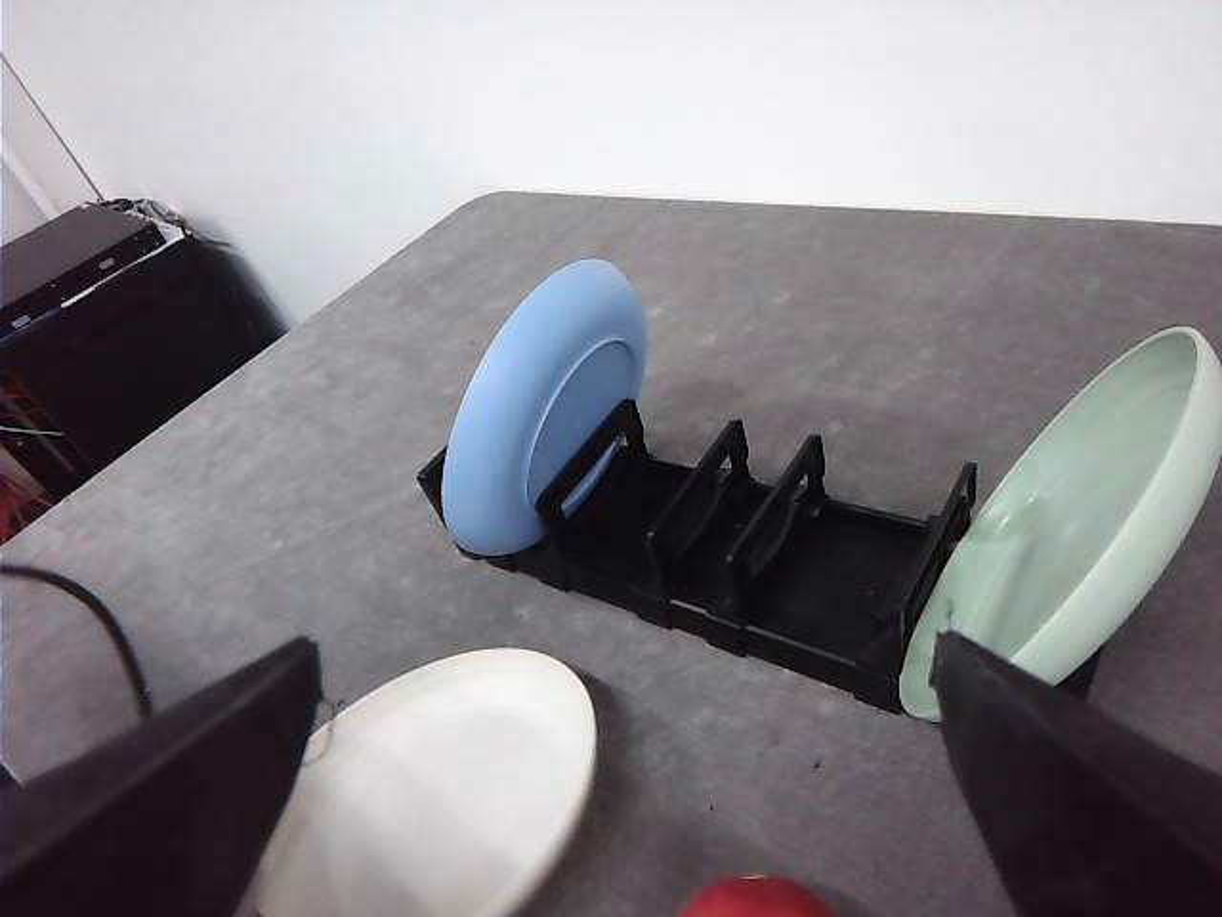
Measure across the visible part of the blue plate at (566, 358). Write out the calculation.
Actual size ≈ 18.5 cm
Edge pixels: (452, 536), (625, 277)
Size in pixels = √((625 − 452)² + (536 − 277)²) = 311 px
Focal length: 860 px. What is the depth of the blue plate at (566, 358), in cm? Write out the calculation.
Distance from the camera = focal length × actual size / size in pixels = 860 × 18.5 / 311 = 51.2 cm
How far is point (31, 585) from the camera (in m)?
0.74
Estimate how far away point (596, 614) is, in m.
0.54
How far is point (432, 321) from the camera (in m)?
0.91
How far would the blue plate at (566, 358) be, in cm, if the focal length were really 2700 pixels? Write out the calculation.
Distance from the camera = focal length × actual size / size in pixels = 2700 × 18.5 / 311 = 160.6 cm
